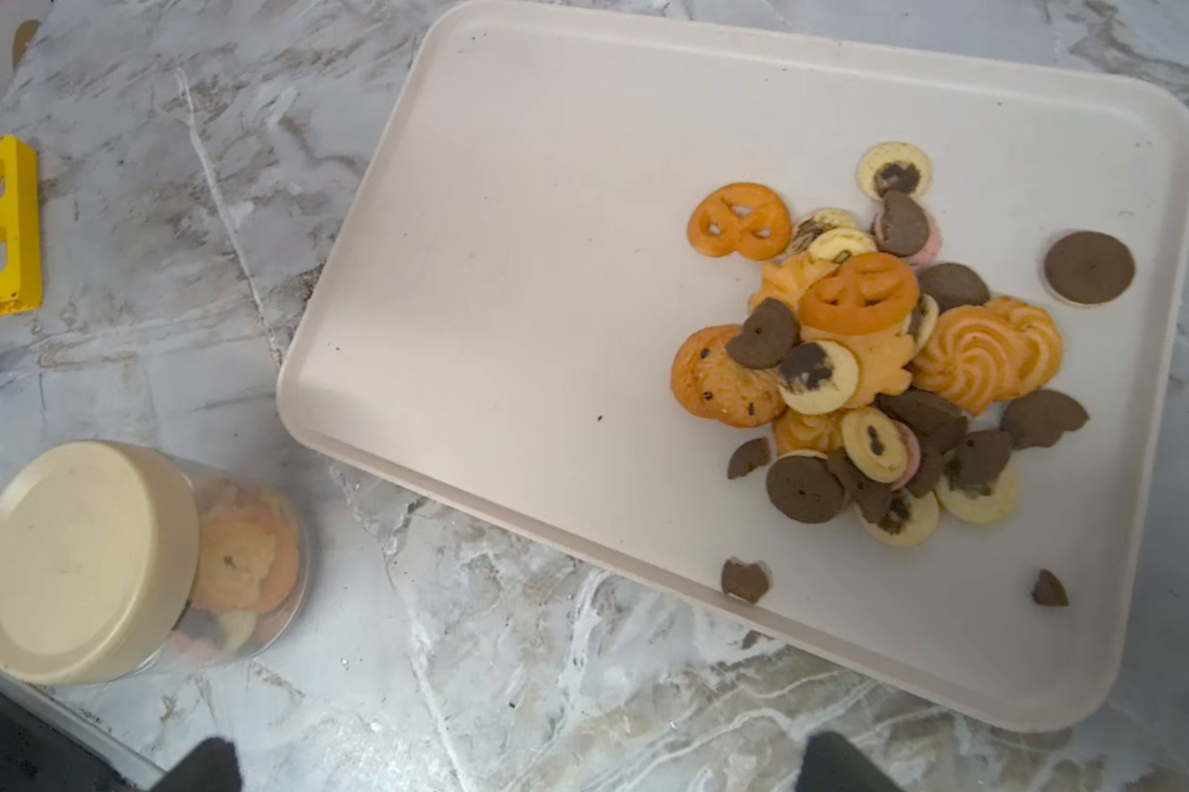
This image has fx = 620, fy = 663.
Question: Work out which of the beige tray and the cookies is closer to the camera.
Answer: Weighing the beige tray against the cookies for camera distance, the nearer is the cookies.

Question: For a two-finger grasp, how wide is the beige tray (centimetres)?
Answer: The span of the beige tray from edge to edge is 27.0 cm.

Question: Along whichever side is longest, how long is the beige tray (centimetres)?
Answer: The real-world length of the beige tray comes to approximately 38.4 cm.

